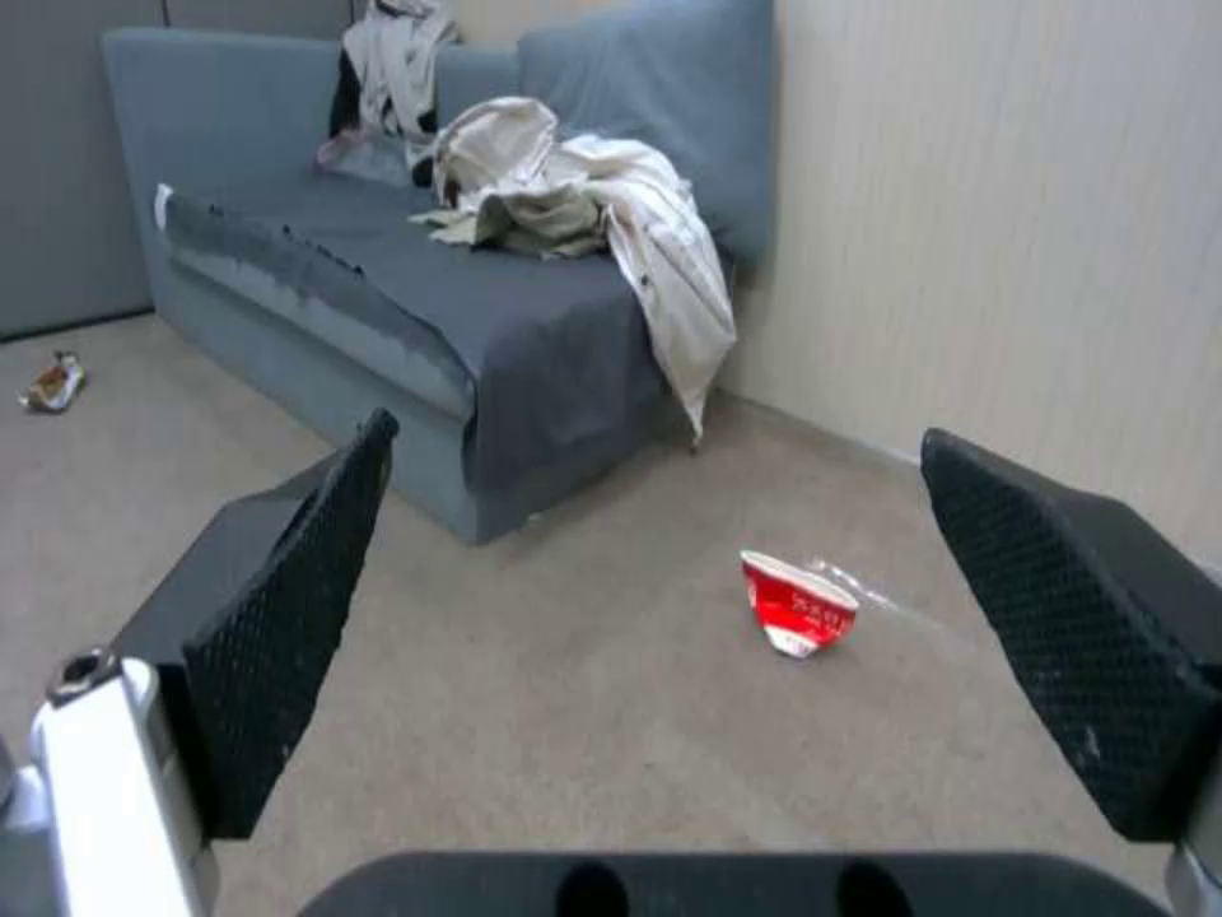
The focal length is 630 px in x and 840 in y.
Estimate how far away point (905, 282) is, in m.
1.18
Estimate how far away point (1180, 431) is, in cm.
98.6
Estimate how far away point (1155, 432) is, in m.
1.00
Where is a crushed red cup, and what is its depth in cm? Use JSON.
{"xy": [803, 613], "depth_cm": 81.6}
